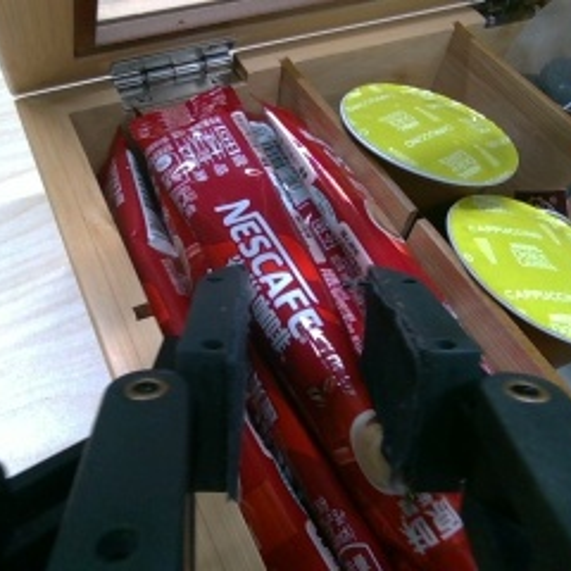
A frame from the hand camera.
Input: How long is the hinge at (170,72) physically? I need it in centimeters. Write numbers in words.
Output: Four centimetres.
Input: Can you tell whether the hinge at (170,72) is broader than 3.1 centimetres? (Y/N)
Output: N.
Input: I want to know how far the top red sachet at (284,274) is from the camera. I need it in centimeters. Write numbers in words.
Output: Eleven centimetres.
